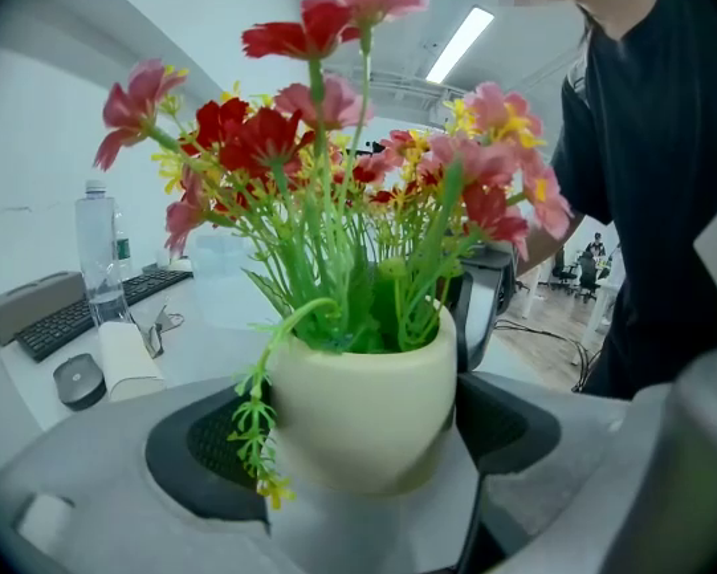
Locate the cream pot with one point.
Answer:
(363, 406)

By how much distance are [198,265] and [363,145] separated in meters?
0.28

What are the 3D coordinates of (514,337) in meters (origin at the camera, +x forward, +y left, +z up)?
(1.714, -1.601, -0.543)

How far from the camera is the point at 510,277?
157 millimetres

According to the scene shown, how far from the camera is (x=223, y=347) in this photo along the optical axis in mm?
248

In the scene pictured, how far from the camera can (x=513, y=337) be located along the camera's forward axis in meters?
1.71

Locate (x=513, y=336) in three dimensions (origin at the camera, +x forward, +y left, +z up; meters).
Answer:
(1.736, -1.601, -0.533)

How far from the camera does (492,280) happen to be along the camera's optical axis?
13.9cm

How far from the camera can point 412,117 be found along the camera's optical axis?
2700 mm

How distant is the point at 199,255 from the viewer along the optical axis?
0.810 ft

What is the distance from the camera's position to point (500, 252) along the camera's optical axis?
0.520ft

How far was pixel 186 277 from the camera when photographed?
1.627 ft
